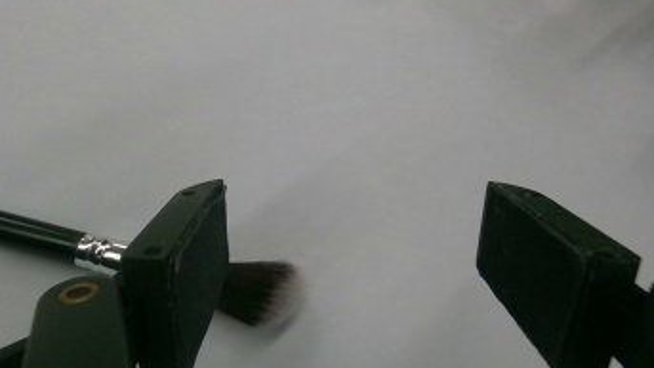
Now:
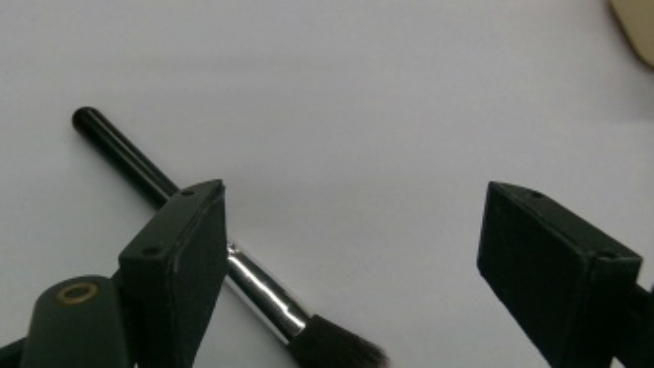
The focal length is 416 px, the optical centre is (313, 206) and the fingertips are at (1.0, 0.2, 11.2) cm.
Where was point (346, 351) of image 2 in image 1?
[256, 278]
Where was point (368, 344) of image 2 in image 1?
[274, 263]
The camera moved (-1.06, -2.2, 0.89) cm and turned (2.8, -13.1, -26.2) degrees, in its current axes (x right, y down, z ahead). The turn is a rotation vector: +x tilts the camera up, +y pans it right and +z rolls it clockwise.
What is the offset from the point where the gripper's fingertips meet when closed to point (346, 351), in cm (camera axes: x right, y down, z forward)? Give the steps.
Match in image 1: (256, 278)
Lens distortion: small
With the camera's turn undone = (256, 278) rotated by (-2.8, 13.1, 26.2) degrees = (318, 286)
Shift in y = 286 - 351 = -65 px
Pixels from centre = 286 - 206 = 80 px
Depth = (focal length * move down - pixels from centre * move ahead) / shift = (416 * (-2.2) - 80 * 0.89) / (-65) = (-915.2 - 71.2) / (-65) = -986.4 / (-65) = 15.2 cm
Right of the camera = (x - centre x) * depth / focal length = (346 - 313) * 15.2 / 416 = 1.2 cm
Down from the camera = (y - centre y) * depth / focal length = (351 - 206) * 15.2 / 416 = 5.3 cm
Offset = (right, down, depth) - fingertips = (1.2, 5.3, 15.2) - (1.0, 0.2, 11.2) = (0.2, 5.1, 4.0) cm
Would the fingertips close on that exact spot? no
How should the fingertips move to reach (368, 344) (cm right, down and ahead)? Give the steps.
Match in image 1: (274, 263)
Lens distortion: small
With the camera's turn undone = (274, 263) rotated by (-2.8, 13.1, 26.2) degrees = (340, 281)
Shift in y = 281 - 344 = -63 px
Pixels from centre = 281 - 206 = 75 px
Depth = (focal length * move down - pixels from centre * move ahead) / shift = (416 * (-2.2) - 75 * 0.89) / (-63) = (-915.2 - 66.75) / (-63) = -981.95 / (-63) = 15.6 cm
Right of the camera = (x - centre x) * depth / focal length = (368 - 313) * 15.6 / 416 = 2.1 cm
Down from the camera = (y - centre y) * depth / focal length = (344 - 206) * 15.6 / 416 = 5.2 cm
Offset = (right, down, depth) - fingertips = (2.1, 5.2, 15.6) - (1.0, 0.2, 11.2) = (1.1, 5.0, 4.4) cm
Would the fingertips close on that exact spot? no
